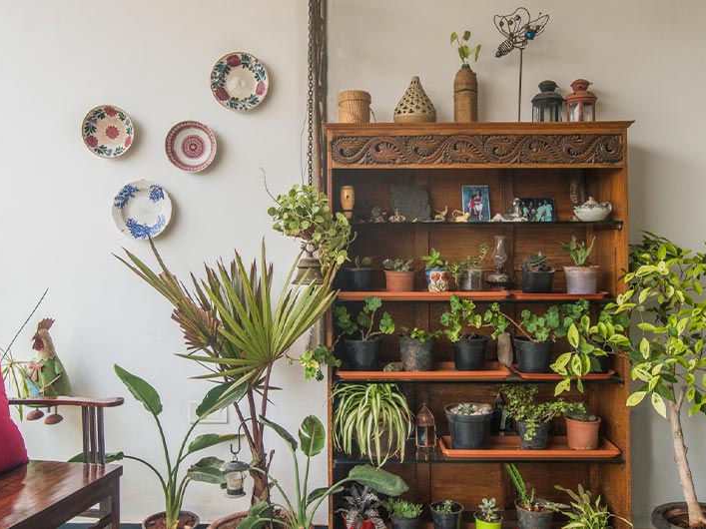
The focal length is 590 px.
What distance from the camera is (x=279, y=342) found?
7.98 feet

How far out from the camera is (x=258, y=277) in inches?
114

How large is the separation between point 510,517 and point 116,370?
6.33ft

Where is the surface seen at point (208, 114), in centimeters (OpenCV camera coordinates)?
(-71, -74, 294)

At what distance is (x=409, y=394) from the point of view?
113 inches

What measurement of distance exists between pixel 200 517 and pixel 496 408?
1.55 metres

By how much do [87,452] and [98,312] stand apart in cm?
78

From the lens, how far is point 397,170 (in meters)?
2.90

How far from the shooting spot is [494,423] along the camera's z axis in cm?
283

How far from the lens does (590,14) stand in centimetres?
284

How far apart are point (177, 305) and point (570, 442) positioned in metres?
1.80

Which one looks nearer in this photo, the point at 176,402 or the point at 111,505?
the point at 111,505

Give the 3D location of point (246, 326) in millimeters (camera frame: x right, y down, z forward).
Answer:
(-427, 250, 2397)

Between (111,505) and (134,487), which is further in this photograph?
(134,487)

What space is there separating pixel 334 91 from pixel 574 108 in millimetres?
1134

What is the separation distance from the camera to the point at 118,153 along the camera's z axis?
9.68 ft

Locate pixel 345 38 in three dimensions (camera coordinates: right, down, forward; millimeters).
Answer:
(-38, -1104, 2905)

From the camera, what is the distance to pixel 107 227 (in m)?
2.99

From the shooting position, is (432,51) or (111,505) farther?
(432,51)

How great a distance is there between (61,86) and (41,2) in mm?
427

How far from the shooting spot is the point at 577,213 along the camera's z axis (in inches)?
103
